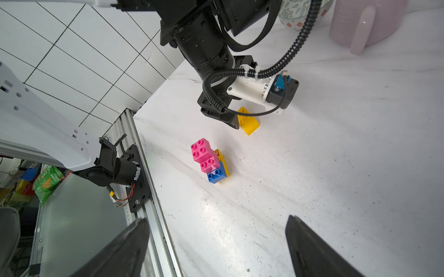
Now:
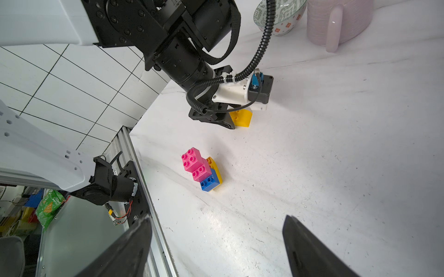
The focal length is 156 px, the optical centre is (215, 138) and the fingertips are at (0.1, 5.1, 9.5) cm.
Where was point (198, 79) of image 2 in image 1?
[217, 66]
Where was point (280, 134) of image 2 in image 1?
[293, 133]
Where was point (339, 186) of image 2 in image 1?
[349, 191]
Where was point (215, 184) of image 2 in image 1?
[222, 177]
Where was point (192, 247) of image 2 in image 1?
[193, 235]
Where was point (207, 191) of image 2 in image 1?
[213, 183]
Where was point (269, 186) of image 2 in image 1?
[277, 184]
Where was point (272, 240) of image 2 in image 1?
[276, 237]
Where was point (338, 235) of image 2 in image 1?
[344, 239]
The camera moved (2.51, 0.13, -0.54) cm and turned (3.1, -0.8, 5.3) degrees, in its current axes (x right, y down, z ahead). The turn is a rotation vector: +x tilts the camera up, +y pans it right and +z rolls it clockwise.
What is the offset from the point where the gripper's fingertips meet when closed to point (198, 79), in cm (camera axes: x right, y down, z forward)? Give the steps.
In image 1: (217, 66)
Lens distortion: small
Corrected for the turn = (217, 66) rotated by (-3.1, 0.8, -5.3) degrees = (213, 76)
Shift in x = 213 − 198 = 15 px
Pixels from centre = 213 − 215 = -2 px
Depth = (focal length × move right − pixels from centre × move ahead) / shift = (156 × 2.51 − (-2) × (-0.54)) / 15 = (391.56 − 1.08) / 15 = 390.48 / 15 = 26.0 cm
Right of the camera ≈ -2.9 cm
Down from the camera ≈ -9.3 cm
Offset = (right, down, depth) − fingertips = (-2.9, -9.3, 26.0) − (0.1, 5.1, 9.5) = (-3.0, -14.4, 16.5) cm
Between the fingers? no
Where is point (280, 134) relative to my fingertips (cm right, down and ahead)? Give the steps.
In image 1: (293, 133)
Lens distortion: small
Corrected for the turn = (293, 133) rotated by (-3.1, 0.8, -5.3) degrees = (295, 134)
Shift in x = 295 − 280 = 15 px
Pixels from centre = 295 − 215 = 80 px
Depth = (focal length × move right − pixels from centre × move ahead) / shift = (156 × 2.51 − 80 × (-0.54)) / 15 = (391.56 − (-43.2)) / 15 = 434.76 / 15 = 29.0 cm
Right of the camera = (x − centre x) × depth / focal length = (280 − 215) × 29.0 / 156 = 12.1 cm
Down from the camera = (y − centre y) × depth / focal length = (134 − 138) × 29.0 / 156 = -0.7 cm
Offset = (right, down, depth) − fingertips = (12.1, -0.7, 29.0) − (0.1, 5.1, 9.5) = (12.0, -5.8, 19.5) cm
Between the fingers? no
